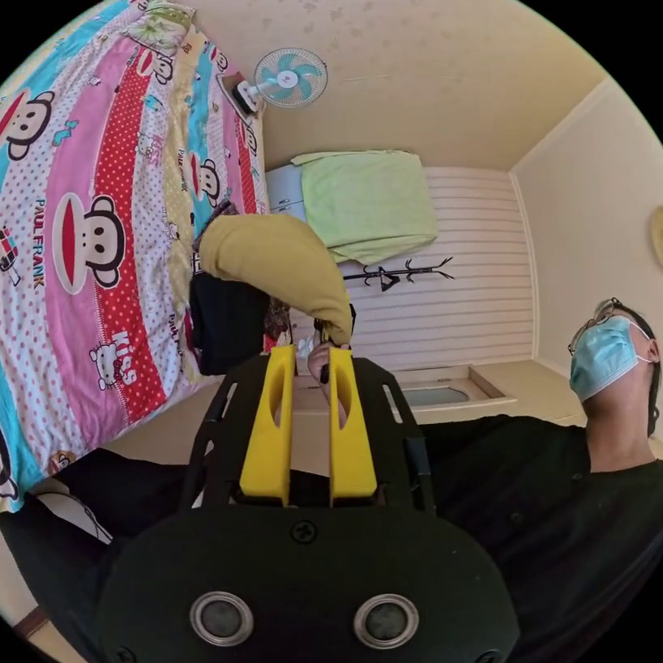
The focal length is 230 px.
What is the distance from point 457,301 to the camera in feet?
7.261

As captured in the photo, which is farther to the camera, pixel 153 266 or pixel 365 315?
pixel 365 315

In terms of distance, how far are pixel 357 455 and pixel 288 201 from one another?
2237 millimetres

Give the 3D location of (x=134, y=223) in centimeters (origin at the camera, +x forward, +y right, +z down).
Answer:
(39.0, -46.3, -27.7)

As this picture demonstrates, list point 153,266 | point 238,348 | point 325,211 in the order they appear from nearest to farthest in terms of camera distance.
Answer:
point 153,266 < point 238,348 < point 325,211

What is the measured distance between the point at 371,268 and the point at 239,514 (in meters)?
2.323

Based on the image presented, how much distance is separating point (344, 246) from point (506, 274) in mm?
1795

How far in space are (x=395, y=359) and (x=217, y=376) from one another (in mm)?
2089

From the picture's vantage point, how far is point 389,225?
1942mm

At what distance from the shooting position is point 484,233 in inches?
79.69

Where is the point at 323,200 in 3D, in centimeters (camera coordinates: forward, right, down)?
(186.2, -5.3, -116.3)

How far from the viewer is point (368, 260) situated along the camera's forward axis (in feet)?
7.007

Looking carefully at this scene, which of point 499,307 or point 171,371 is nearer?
point 171,371

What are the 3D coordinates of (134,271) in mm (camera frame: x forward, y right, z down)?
(396, -448, -150)

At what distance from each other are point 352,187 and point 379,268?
2.665ft

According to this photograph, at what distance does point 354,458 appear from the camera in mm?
67

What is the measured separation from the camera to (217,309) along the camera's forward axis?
1.984 feet

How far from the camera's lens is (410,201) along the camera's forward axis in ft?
6.229

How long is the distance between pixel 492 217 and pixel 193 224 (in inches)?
107.53

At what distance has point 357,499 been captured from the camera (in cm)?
5.7

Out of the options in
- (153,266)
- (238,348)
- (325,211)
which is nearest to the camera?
(153,266)

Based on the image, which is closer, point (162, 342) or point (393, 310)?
point (162, 342)

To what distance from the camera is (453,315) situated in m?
2.251
